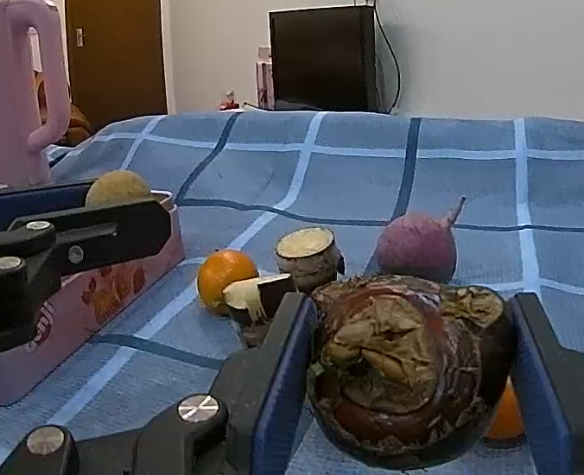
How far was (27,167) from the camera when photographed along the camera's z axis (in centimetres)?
54.6

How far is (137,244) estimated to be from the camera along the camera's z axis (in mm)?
163

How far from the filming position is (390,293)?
0.351 feet

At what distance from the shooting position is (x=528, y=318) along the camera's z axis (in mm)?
98

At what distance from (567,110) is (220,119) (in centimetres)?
113.5

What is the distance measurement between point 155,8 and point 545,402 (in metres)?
4.753

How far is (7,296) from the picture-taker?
104 mm

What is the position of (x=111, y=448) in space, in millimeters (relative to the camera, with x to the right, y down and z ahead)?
(-31, 35, 80)

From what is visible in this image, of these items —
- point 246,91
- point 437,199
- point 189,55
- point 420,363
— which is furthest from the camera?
point 189,55

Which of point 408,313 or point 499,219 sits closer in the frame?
point 408,313

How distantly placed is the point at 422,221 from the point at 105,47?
4.465 m

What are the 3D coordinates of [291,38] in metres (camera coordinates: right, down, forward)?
(-0.023, -0.885, 2.271)

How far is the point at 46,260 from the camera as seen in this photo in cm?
12.8

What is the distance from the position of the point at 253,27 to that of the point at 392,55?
125.4 cm

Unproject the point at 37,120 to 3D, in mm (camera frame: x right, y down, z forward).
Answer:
(-300, -122, 554)

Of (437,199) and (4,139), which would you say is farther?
(4,139)

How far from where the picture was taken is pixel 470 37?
1.555 metres

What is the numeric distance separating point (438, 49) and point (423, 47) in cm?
7.1

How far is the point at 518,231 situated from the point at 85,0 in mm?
4485

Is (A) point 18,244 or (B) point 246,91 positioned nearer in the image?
(A) point 18,244

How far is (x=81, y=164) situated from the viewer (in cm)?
60.6

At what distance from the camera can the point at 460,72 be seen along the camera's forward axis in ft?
5.372

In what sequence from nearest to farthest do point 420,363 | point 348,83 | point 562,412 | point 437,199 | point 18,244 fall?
point 562,412
point 420,363
point 18,244
point 437,199
point 348,83
